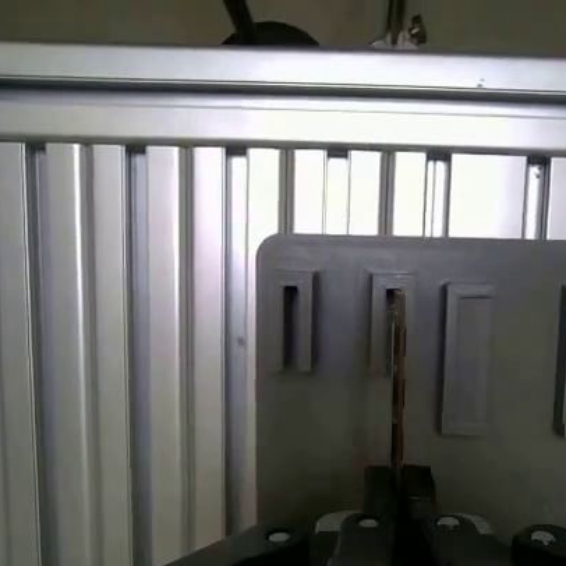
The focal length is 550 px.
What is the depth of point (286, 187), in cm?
21.7
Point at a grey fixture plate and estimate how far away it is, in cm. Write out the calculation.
Pixel: (545, 414)
Opposite edges: (511, 532), (520, 242)
Apparent span = √((520 − 511)² + (532 − 242)²) = 290 px
True span ≈ 11.7 cm
Distance = focal length × true span ÷ apparent span = 550 × 11.7 ÷ 290 = 22.2 cm
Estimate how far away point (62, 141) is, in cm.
21.6
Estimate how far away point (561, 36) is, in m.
0.96
